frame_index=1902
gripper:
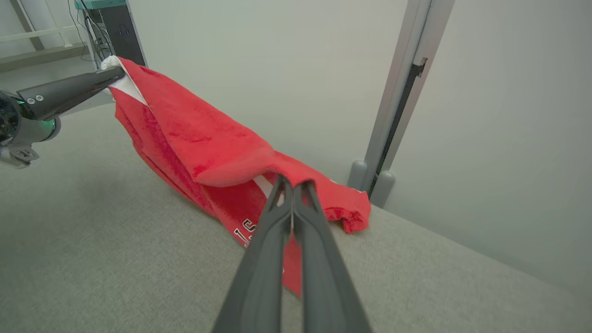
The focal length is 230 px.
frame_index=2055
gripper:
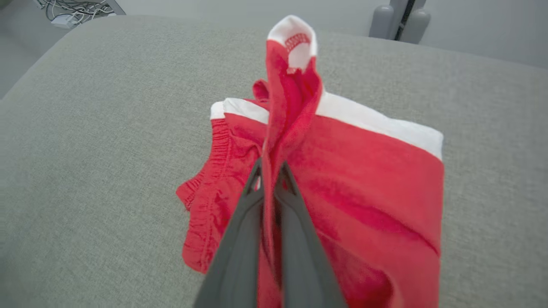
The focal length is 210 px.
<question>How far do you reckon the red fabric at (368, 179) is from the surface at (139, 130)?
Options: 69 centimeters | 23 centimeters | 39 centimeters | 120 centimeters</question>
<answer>23 centimeters</answer>
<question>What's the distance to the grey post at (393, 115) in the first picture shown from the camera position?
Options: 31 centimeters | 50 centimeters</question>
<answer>50 centimeters</answer>
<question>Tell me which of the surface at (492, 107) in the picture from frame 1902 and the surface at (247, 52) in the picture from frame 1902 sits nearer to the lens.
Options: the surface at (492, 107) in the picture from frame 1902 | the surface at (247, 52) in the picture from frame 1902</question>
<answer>the surface at (492, 107) in the picture from frame 1902</answer>
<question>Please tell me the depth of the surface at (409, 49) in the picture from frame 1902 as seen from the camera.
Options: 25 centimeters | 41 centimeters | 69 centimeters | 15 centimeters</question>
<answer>41 centimeters</answer>
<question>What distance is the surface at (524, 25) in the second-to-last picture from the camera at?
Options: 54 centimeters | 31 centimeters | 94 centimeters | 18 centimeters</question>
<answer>31 centimeters</answer>
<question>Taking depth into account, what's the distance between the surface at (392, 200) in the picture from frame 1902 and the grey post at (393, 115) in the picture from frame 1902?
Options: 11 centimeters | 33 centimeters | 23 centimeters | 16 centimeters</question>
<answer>23 centimeters</answer>
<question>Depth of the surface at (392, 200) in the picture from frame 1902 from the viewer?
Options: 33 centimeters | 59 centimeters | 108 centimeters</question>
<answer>59 centimeters</answer>
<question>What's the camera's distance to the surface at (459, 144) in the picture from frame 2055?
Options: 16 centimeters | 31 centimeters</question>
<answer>16 centimeters</answer>
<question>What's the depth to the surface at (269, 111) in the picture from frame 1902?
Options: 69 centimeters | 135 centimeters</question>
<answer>69 centimeters</answer>
